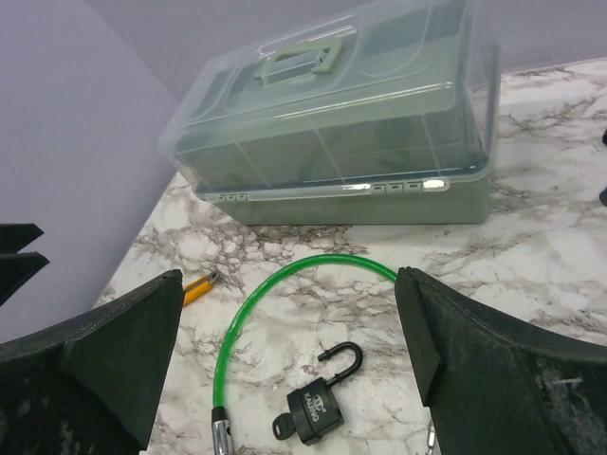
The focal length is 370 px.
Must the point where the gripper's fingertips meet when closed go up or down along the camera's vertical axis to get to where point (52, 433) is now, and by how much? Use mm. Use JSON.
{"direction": "down", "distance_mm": 22}

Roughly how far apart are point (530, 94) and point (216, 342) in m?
0.579

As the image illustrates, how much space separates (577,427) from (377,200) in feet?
1.332

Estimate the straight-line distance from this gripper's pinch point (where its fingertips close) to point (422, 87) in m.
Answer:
0.247

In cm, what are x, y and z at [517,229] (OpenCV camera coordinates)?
(24.5, 0.0, 42.9)

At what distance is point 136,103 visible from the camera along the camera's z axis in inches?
33.77

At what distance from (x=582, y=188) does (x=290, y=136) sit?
0.337 meters

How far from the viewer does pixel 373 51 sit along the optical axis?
0.389m

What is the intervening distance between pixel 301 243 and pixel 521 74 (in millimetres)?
418

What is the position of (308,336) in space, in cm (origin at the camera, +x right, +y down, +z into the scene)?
(0.3, 13.8, 48.2)

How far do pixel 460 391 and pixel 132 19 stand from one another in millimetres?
916

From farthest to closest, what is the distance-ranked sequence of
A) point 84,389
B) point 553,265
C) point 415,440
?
point 553,265
point 415,440
point 84,389

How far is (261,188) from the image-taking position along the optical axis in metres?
0.507

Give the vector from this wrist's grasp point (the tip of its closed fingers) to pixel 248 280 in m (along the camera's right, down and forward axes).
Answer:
(-0.086, 0.059, 0.438)

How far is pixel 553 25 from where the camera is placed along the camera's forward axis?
497 millimetres

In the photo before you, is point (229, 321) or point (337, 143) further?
point (229, 321)

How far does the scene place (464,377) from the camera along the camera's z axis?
0.301 feet

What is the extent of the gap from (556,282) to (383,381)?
0.686 ft

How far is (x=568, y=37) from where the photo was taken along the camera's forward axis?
502mm

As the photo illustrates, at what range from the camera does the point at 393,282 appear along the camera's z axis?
46.3 centimetres

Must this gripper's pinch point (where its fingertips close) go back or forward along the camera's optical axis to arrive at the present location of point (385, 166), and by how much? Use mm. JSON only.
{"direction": "forward", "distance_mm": 248}

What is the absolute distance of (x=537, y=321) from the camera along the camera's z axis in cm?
37.0

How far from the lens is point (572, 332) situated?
351mm

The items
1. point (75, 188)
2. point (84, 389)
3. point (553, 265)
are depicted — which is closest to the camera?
point (84, 389)

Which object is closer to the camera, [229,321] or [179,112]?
[179,112]

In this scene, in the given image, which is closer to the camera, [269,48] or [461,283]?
[461,283]

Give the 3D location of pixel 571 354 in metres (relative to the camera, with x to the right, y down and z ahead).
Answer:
(0.045, 0.021, 0.062)
